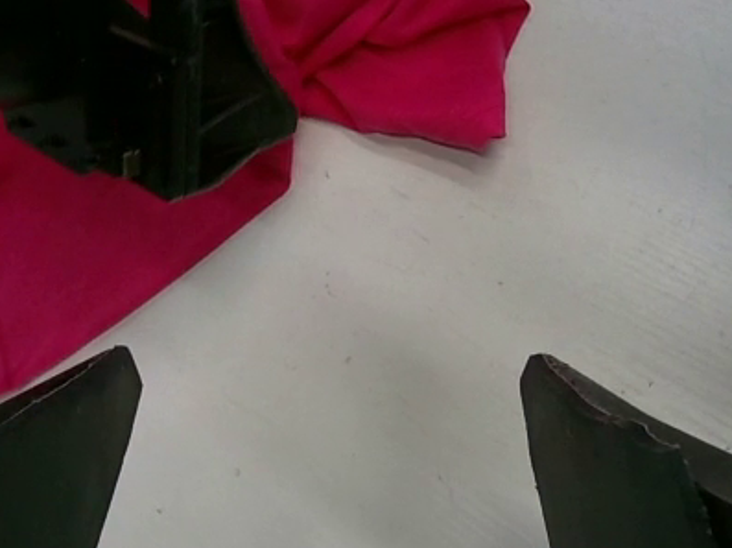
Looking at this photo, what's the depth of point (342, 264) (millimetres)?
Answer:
Its depth is about 324 mm.
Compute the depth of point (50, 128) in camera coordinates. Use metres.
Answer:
Point (50, 128) sits about 0.243 m away.
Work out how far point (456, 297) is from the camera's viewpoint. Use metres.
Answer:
About 0.307 m from the camera.
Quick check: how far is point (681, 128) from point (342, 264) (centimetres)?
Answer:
About 15.7 cm.
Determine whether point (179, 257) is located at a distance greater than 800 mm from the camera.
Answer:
nope
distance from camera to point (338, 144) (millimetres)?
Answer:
I'd say 345 mm.
